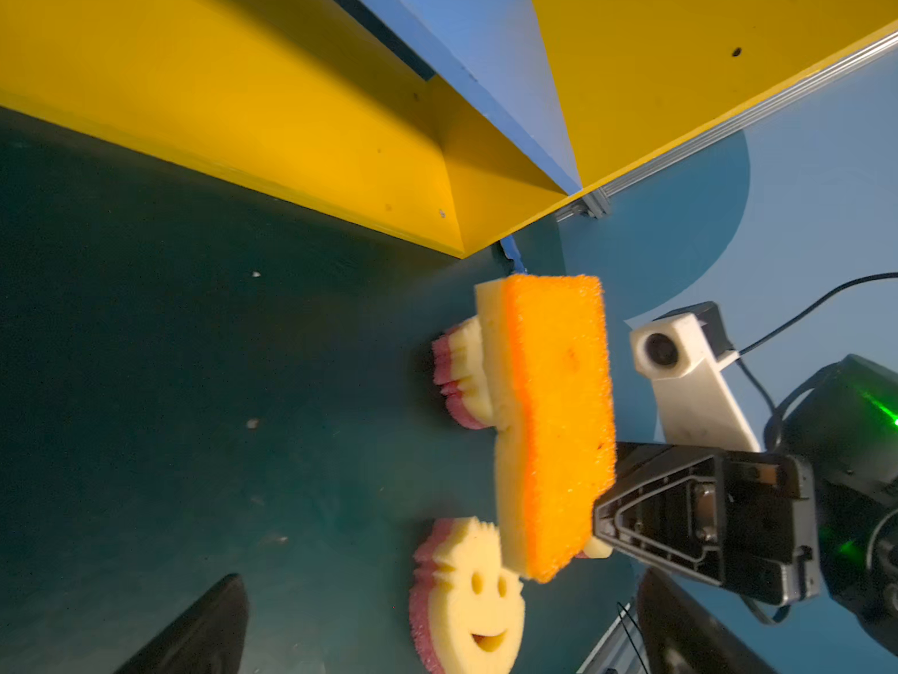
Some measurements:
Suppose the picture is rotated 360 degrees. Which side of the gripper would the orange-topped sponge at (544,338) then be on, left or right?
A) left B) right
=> B
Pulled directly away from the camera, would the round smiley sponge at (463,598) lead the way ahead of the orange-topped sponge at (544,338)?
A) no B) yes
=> B
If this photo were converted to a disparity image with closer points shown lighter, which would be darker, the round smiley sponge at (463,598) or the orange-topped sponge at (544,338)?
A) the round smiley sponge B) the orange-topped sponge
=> A
